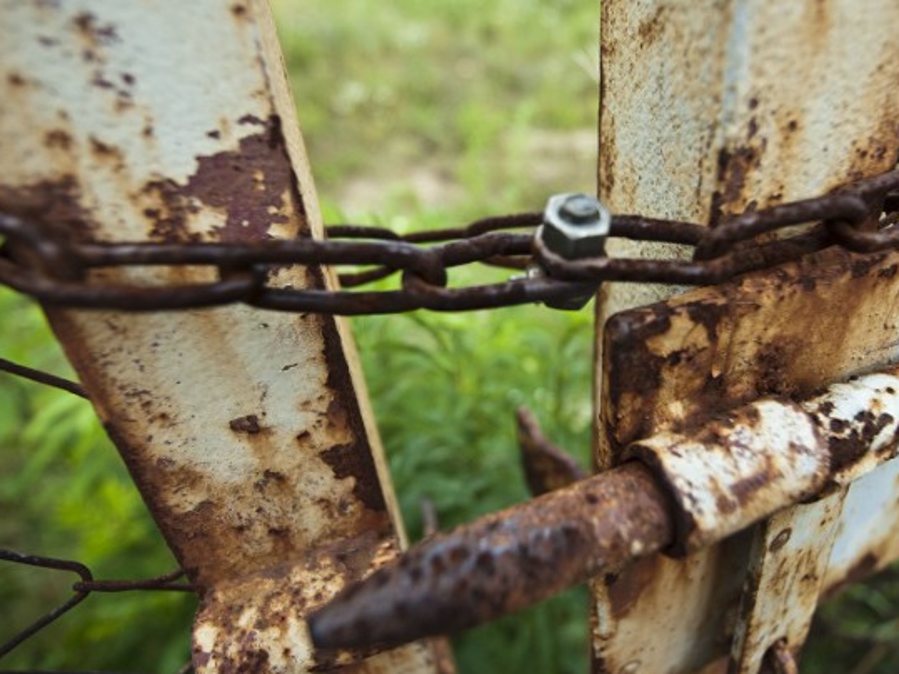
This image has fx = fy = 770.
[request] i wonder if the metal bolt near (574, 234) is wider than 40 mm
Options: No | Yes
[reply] No
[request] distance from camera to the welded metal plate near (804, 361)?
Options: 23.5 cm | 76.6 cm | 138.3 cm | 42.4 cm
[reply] 23.5 cm
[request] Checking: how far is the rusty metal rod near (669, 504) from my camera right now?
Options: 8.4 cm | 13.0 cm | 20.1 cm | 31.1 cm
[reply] 20.1 cm
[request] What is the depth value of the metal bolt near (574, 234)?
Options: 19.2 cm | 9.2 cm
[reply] 19.2 cm
